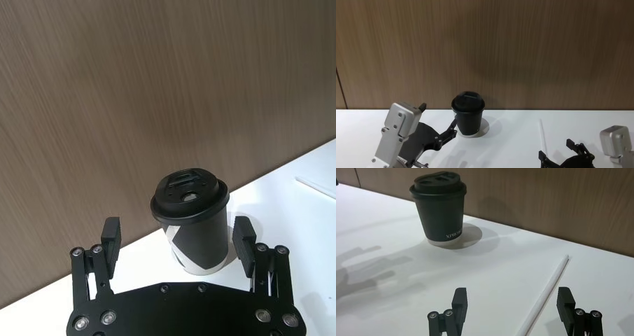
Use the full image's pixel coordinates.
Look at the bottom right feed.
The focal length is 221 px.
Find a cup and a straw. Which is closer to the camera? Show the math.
Cup: pixel (440, 210), depth ≈ 33.2 cm
Straw: pixel (546, 289), depth ≈ 30.2 cm
Compare the depths: 30.2 < 33.2
Closer: straw
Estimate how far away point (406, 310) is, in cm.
26.4
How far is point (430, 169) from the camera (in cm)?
46.9
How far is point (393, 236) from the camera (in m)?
0.401
